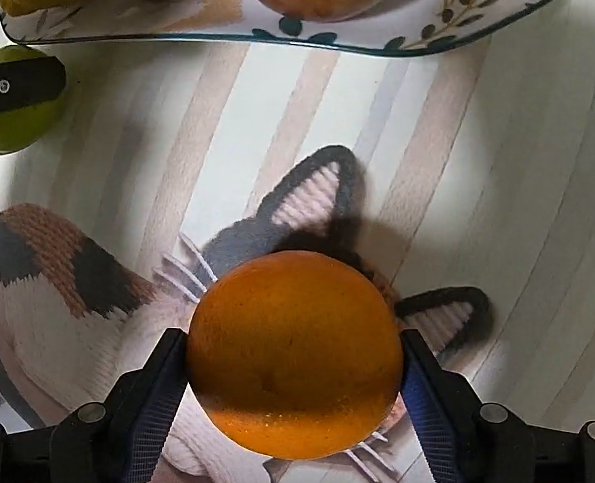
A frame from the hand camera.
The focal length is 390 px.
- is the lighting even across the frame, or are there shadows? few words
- Uneven, with soft shadows
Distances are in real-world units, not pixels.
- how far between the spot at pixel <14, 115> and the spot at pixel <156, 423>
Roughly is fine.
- 5 inches.
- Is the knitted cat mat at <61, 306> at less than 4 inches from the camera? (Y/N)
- N.
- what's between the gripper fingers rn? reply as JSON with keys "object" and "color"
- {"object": "round fruit, looks like an orange", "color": "orange"}
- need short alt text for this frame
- Gripper at an orange fruit over a cat print
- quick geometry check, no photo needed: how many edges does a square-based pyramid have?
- 8 edges
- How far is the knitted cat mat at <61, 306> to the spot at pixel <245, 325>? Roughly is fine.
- 5 inches.
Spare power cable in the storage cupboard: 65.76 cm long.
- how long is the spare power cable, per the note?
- 65.76 cm
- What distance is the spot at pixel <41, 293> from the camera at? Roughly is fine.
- 7 inches.
